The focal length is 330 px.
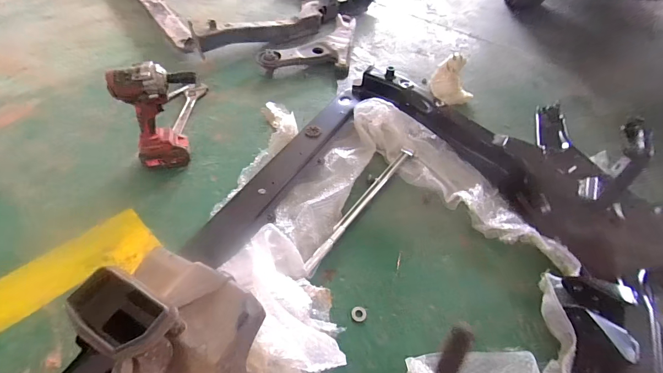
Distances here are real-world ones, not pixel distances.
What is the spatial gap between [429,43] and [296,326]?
1308 mm

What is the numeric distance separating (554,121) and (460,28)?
0.765m

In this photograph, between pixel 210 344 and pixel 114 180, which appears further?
pixel 114 180

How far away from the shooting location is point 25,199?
783 mm

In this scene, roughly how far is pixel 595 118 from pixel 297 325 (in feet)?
3.912

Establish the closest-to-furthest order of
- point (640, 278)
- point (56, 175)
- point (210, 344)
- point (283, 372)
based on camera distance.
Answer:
point (210, 344)
point (283, 372)
point (640, 278)
point (56, 175)

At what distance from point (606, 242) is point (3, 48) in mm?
1955

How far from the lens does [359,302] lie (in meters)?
0.658

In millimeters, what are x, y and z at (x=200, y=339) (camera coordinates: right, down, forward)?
(-135, 157, 338)

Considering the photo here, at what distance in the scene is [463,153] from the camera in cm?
97.5

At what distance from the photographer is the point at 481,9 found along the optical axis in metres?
1.687

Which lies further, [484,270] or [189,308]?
[484,270]

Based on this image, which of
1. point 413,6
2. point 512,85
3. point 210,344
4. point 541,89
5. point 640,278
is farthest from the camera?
point 413,6

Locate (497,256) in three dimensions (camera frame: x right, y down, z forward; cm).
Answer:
(36.6, 15.4, 72.7)

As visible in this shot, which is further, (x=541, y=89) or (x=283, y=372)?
(x=541, y=89)

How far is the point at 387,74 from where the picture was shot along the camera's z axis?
0.995 metres

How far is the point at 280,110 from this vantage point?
1.020 metres

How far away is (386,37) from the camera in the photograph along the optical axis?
1.412m

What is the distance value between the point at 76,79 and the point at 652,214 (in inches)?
66.23

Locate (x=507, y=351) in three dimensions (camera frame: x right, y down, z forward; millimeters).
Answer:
(289, 270, 540)

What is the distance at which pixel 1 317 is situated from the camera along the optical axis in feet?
1.999

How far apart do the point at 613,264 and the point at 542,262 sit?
13.2 centimetres

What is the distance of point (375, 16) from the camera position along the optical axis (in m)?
1.543
